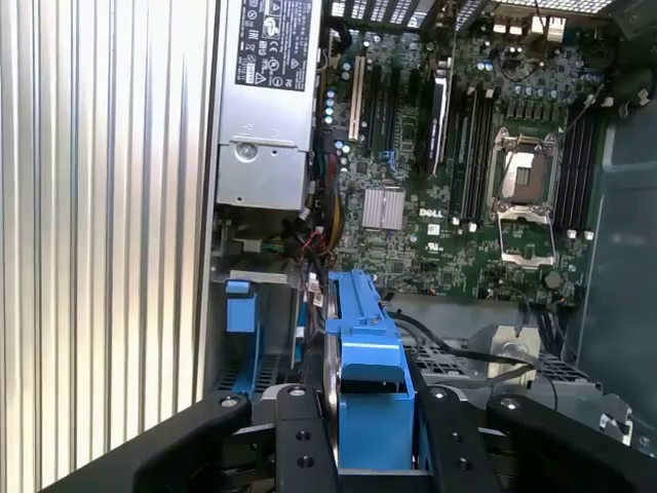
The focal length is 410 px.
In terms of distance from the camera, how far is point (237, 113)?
0.961 feet

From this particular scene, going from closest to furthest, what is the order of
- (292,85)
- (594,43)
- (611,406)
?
(292,85)
(611,406)
(594,43)

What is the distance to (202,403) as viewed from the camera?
10.7 cm

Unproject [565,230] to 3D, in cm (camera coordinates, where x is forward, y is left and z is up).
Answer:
(46.0, -27.0, 2.4)

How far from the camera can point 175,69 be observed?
0.448 m

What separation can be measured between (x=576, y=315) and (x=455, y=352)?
168 mm

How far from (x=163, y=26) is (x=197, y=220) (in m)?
0.216

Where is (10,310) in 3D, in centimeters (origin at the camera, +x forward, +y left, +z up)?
(47.1, 37.4, -7.0)

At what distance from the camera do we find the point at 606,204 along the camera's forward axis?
452 millimetres

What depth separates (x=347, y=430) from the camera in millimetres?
112

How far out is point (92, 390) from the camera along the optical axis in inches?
19.02

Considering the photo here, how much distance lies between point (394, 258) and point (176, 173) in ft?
0.875

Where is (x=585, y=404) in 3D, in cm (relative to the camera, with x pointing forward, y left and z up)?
(39.4, -25.1, -15.0)

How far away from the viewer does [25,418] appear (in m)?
0.482

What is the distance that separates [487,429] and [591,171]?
0.452 metres

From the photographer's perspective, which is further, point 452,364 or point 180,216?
point 180,216

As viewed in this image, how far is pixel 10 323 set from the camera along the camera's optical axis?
47.2 centimetres

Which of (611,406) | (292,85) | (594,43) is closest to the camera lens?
(292,85)

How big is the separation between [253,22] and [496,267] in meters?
0.355

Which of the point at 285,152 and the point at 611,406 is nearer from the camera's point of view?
the point at 285,152

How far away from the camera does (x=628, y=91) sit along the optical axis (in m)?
0.427

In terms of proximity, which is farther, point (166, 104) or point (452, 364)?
point (166, 104)

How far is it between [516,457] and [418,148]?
35.0 cm
